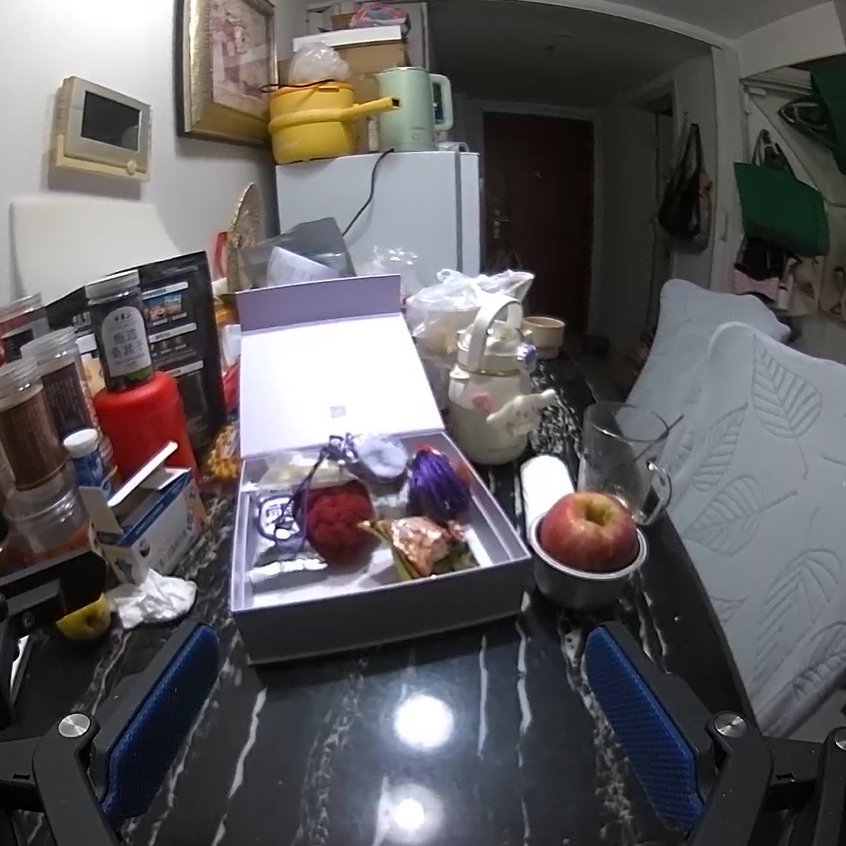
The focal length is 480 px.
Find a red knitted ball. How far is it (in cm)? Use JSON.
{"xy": [337, 508], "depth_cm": 41.0}
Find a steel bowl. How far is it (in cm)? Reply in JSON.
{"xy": [572, 588], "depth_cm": 34.0}
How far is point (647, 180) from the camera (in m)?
2.378
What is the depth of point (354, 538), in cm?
40.1
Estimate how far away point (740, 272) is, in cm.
140.2
